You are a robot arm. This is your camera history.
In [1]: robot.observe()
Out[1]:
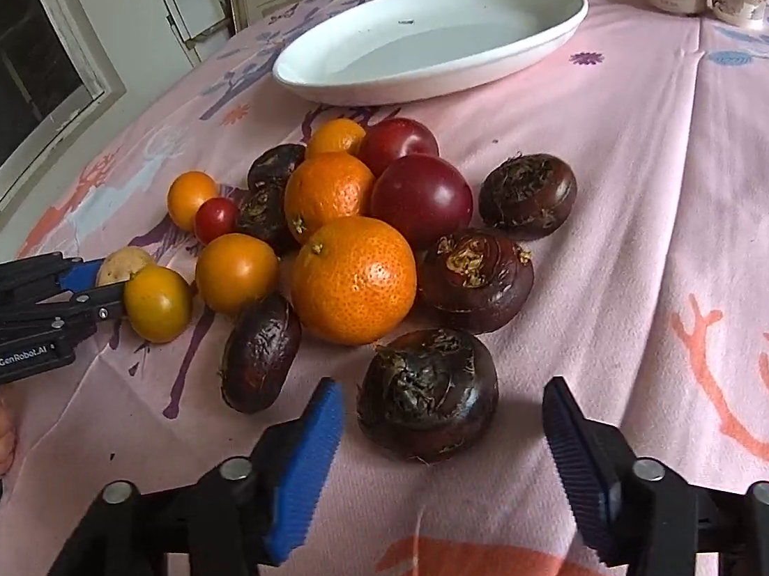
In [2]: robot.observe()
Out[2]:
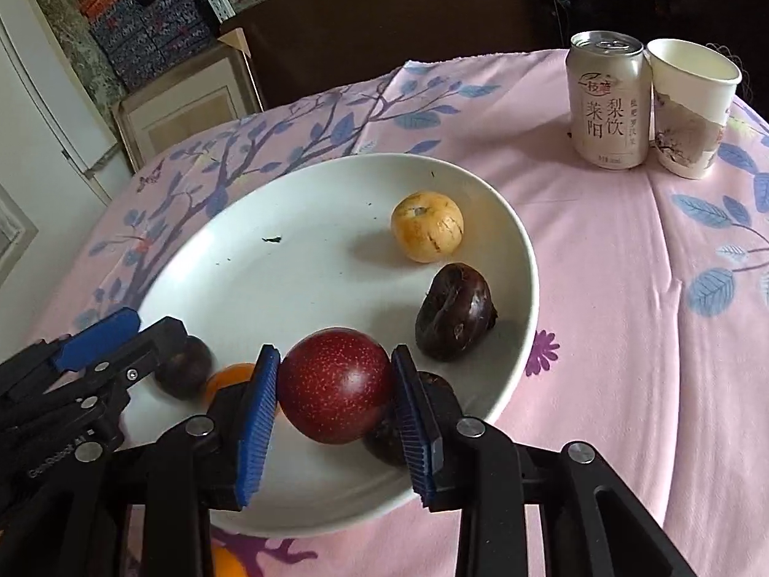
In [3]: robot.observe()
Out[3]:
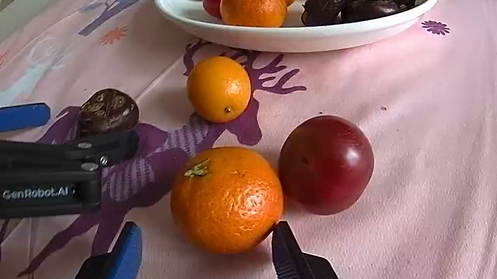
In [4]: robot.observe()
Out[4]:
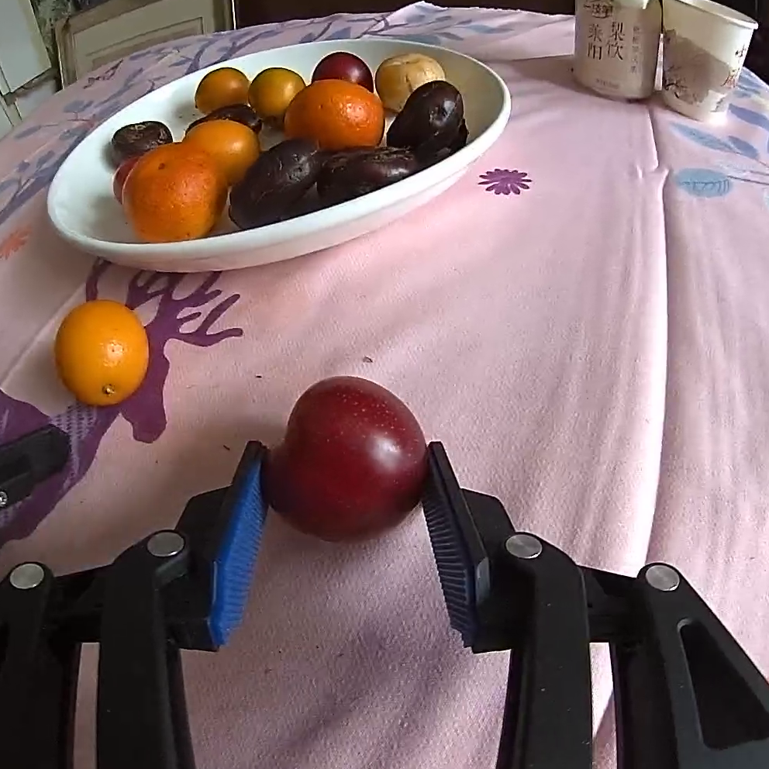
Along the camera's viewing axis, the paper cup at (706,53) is 20.0 cm out.
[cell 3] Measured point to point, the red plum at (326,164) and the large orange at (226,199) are 3.9 cm apart.
